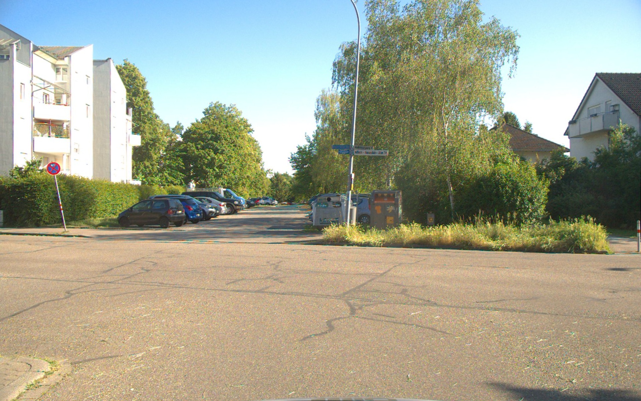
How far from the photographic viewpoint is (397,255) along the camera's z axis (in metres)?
15.2

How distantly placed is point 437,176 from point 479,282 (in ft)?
49.3

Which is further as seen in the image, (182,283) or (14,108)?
(14,108)

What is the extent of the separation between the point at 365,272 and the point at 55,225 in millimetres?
24696

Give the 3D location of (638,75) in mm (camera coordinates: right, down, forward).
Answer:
(24280, -9050, 41911)

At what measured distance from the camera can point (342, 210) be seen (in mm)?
23513

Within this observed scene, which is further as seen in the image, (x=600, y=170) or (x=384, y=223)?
(x=600, y=170)

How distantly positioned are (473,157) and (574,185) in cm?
1279

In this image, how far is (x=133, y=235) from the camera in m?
24.6

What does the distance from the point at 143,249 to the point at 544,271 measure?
12.1 meters

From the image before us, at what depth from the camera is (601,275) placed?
10568 millimetres

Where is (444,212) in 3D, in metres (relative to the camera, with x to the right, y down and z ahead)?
(5.55, 0.66, 25.12)

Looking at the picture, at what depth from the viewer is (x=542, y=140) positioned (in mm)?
58215

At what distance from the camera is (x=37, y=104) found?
46462 mm

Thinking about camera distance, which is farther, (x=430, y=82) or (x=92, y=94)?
(x=92, y=94)

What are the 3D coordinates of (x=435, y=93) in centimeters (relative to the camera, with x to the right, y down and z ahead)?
(448, -407, 2208)

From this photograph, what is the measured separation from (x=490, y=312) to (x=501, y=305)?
819 mm

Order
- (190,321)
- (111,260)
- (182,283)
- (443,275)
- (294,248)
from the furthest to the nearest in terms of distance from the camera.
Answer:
(294,248), (111,260), (443,275), (182,283), (190,321)

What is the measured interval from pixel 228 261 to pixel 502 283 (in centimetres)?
670

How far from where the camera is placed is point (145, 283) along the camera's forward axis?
9944mm

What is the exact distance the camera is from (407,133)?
83.1 ft

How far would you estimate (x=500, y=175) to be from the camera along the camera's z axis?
72.8 feet

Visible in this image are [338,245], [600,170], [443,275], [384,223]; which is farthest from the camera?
[600,170]
